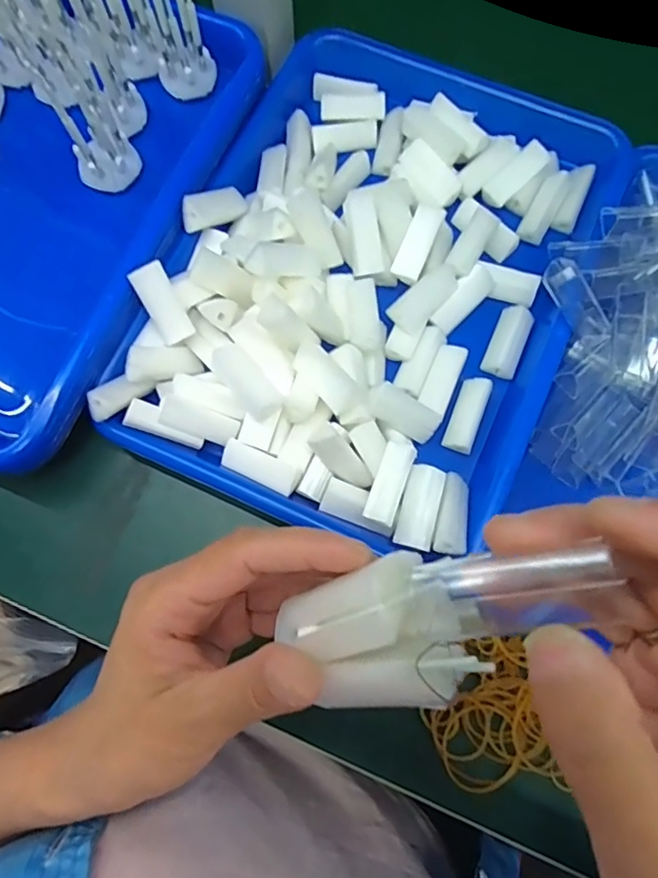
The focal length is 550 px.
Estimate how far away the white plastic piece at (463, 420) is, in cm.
33.3
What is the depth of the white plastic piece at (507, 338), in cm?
34.6
